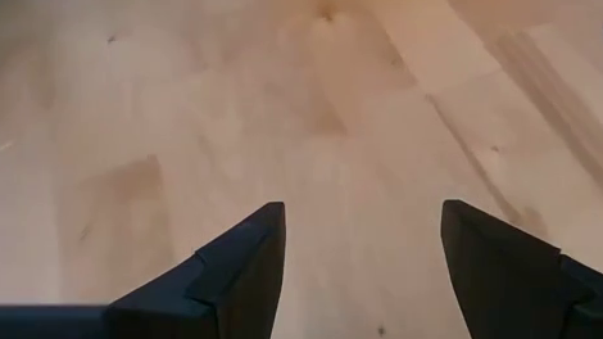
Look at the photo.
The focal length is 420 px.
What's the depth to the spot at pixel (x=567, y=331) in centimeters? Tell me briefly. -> It's roughly 5.9 centimetres from the lens.
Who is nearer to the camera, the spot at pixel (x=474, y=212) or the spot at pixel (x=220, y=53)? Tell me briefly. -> The spot at pixel (x=474, y=212) is closer to the camera.
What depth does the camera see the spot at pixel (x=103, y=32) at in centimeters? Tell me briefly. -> The depth is 25.8 centimetres.
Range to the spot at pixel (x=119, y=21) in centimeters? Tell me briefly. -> The depth is 26.2 centimetres.
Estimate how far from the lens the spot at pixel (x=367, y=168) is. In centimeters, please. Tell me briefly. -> It's about 19.4 centimetres away.
